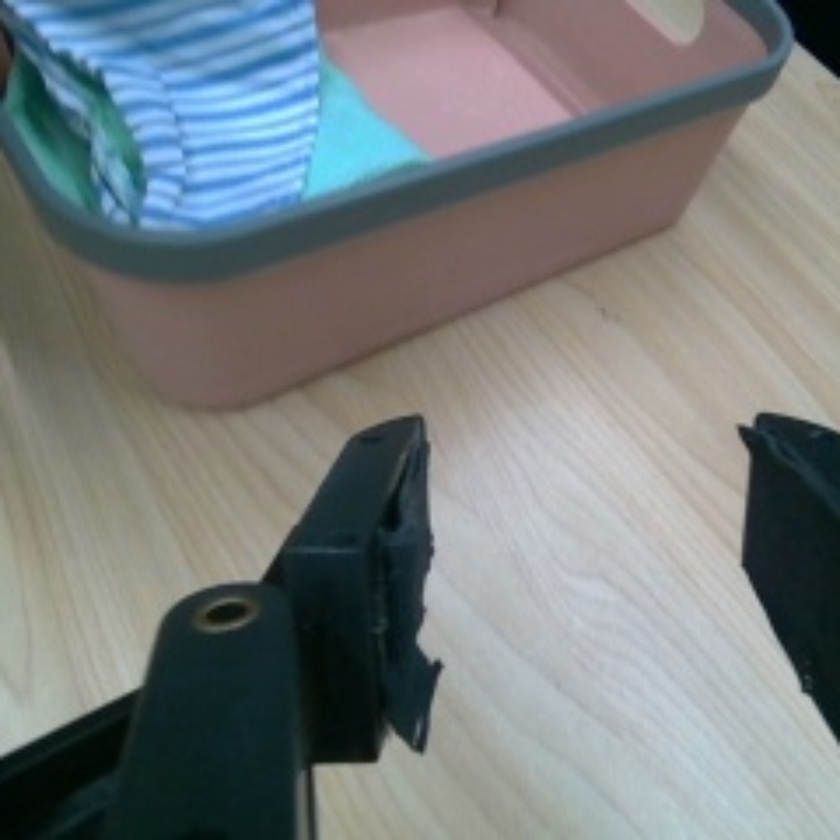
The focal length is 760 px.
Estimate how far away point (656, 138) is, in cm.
26.8
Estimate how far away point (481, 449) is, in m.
0.268
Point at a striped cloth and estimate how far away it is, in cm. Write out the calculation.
Pixel: (183, 78)
Edge pixels: (64, 115), (316, 115)
Span in pixels = 316 - 64 = 252 px
True span ≈ 8.9 cm
Depth = focal length * true span / span in pixels = 760 * 8.9 / 252 = 26.8 cm
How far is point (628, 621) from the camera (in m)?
0.246
